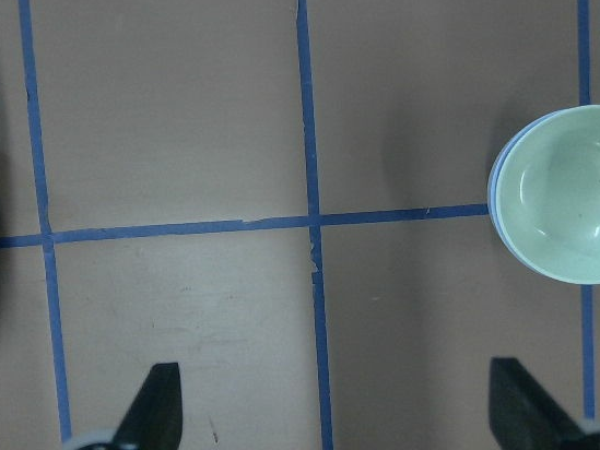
In the pointing direction, the distance still to close between the jaws and the green bowl at pixel <565, 176> is twenty-eight centimetres.
The horizontal and vertical correction to target the green bowl at pixel <565, 176> is twenty-two centimetres to the right and four centimetres up.
